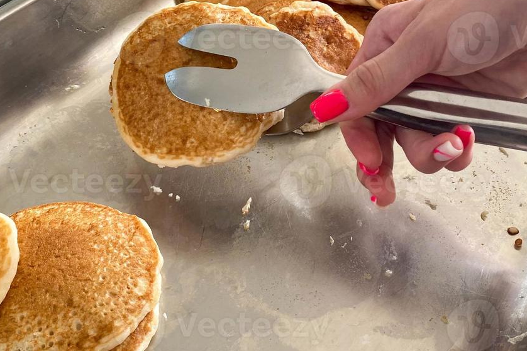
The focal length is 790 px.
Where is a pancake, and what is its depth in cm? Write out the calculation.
Pixel: (167, 112)
Endpoints: (160, 12), (195, 165)
Apparent span = √((195 - 160)² + (165 - 12)²) = 157 px
Real span ≈ 8.1 cm
Distance from the camera = focal length × real span / apparent span = 790 × 8.1 / 157 = 40.8 cm
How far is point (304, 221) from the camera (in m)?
0.415
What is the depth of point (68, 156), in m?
0.431
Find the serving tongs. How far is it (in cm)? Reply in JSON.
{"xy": [412, 109], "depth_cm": 35.4}
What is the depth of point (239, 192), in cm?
42.4
